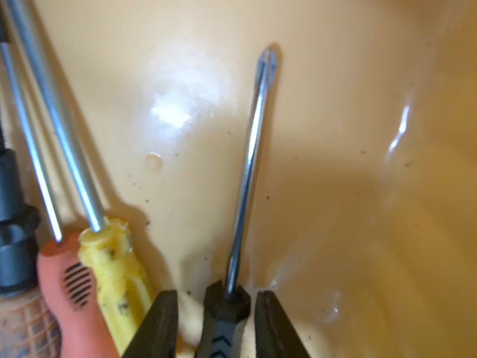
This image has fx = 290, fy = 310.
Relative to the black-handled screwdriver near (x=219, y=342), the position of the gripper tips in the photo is higher.
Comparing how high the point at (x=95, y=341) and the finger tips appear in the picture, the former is lower.
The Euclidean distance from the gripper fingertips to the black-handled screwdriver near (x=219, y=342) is 1.2 centimetres.
